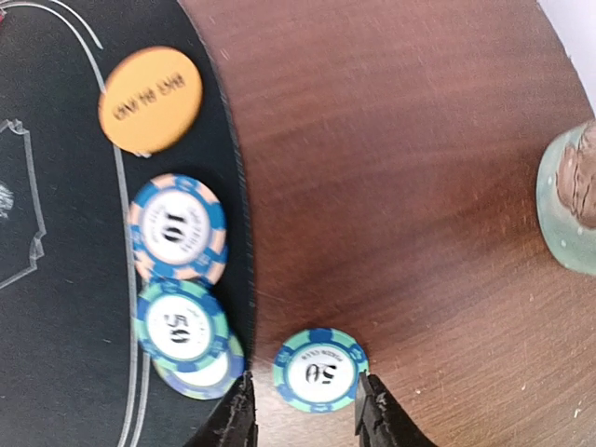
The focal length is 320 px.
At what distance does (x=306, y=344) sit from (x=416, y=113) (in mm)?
107

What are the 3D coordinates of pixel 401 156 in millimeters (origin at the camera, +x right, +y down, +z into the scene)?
(41, -27, 125)

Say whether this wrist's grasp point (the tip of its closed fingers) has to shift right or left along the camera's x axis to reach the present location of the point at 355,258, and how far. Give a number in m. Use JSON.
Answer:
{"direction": "right", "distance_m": 0.019}

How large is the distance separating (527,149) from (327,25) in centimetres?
11.4

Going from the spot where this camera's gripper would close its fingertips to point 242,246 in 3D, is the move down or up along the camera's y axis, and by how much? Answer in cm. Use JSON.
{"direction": "up", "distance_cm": 4.5}

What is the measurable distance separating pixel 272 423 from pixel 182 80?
0.154 m

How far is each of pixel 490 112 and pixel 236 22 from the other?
0.128 meters

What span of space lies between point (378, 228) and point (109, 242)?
11.4 centimetres

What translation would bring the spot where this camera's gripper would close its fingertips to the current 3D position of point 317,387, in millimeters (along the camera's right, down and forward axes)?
(4, 14, 25)

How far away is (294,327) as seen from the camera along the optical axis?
0.123 m

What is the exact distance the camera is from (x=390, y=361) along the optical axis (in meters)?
0.123

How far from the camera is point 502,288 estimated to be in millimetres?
125

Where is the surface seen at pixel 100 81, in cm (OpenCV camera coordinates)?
(-9.8, -6.7, 12.1)

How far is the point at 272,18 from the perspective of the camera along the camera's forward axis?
12.6 centimetres

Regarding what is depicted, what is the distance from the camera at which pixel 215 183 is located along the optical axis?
0.397 ft

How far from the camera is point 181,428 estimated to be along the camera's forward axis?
0.387 feet

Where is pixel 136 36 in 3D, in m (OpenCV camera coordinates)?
(-0.081, -0.090, 0.122)

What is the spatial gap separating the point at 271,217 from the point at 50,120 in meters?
0.126

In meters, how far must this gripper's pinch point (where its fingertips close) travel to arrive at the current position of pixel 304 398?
0.031

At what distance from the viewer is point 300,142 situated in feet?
0.409

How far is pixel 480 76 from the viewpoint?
0.128 m

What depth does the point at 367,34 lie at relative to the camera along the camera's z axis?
0.416ft
